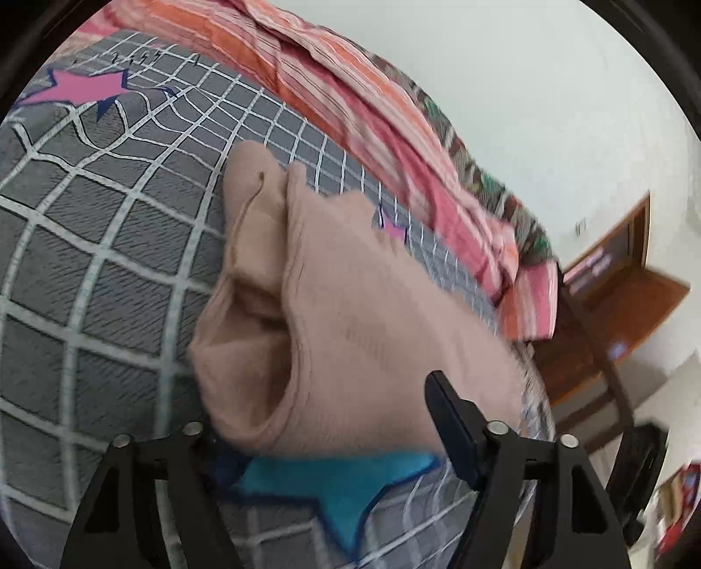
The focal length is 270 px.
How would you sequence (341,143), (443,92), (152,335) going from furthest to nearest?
1. (443,92)
2. (341,143)
3. (152,335)

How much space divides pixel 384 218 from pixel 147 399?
0.411 meters

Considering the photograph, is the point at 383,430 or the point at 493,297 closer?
the point at 383,430

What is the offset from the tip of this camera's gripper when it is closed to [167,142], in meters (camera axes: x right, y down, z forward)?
(-0.130, -0.153, 0.007)

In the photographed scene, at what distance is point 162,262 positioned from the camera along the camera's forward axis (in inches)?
3.86

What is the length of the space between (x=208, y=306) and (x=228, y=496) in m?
0.082

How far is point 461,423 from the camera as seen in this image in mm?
77

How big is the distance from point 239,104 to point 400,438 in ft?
1.308

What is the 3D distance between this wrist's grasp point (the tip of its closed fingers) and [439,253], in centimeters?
47.1

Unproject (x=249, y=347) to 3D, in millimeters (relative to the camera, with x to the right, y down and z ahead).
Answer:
(-37, 16, 97)

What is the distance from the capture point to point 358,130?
0.415 metres

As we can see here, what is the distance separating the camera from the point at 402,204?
0.476m

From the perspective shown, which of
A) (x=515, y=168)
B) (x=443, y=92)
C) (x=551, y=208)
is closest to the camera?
(x=443, y=92)

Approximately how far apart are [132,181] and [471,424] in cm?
18.7

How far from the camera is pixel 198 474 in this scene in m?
0.054

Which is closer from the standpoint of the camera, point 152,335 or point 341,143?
point 152,335

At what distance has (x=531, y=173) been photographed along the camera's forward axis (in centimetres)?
74.2

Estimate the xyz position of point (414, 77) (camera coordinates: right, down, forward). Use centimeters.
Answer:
(18.0, -59.9, 50.5)

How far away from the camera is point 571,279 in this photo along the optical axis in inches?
59.43

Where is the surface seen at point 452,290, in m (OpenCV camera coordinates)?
(0.214, -0.028, 0.512)

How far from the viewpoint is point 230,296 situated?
105mm

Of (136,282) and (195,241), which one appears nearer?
(136,282)

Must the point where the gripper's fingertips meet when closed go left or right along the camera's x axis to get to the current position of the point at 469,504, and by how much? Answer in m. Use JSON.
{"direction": "right", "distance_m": 0.132}

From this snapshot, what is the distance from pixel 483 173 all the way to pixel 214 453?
858 mm

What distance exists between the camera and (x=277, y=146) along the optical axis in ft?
0.964

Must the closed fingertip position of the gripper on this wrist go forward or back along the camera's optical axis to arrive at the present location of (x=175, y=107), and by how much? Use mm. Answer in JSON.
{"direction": "forward", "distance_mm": 32}

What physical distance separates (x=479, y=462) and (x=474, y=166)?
0.812 meters
